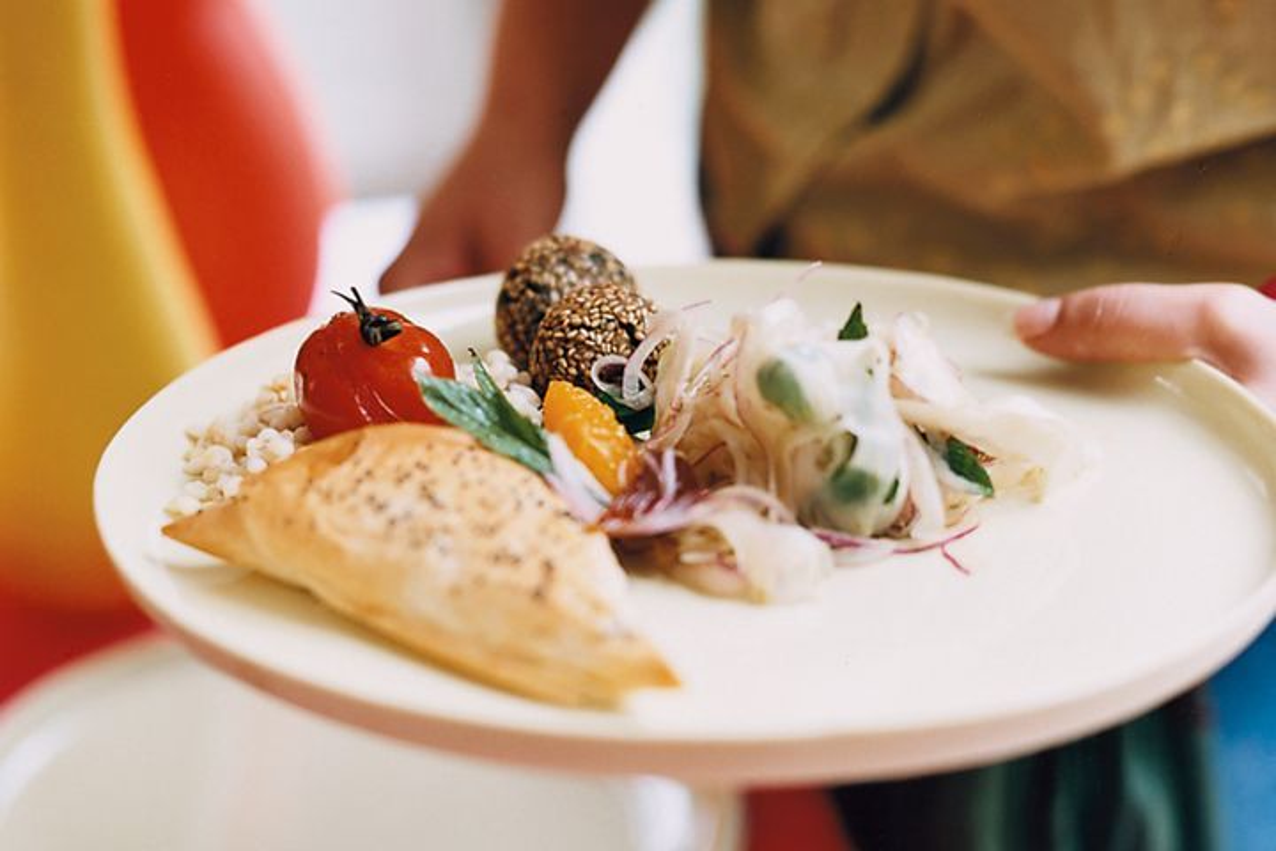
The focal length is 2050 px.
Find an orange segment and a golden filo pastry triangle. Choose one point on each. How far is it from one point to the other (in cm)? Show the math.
Orange segment: pixel (591, 433), depth ≈ 48.0 cm
Golden filo pastry triangle: pixel (442, 559), depth ≈ 42.7 cm
Difference in the image plane ≈ 4.0 cm
Depth difference = 48.0 − 42.7 = 5.3 cm
Distance = √(difference in the image plane² + depth difference²) = √(4.0² + 5.3²) = 6.6 cm
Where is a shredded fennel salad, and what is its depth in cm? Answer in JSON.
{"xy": [784, 447], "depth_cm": 46.9}
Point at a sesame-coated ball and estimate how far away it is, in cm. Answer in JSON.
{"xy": [548, 286], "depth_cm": 56.1}
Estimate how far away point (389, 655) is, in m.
0.42
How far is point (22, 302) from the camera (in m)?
0.60
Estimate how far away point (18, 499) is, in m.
0.62
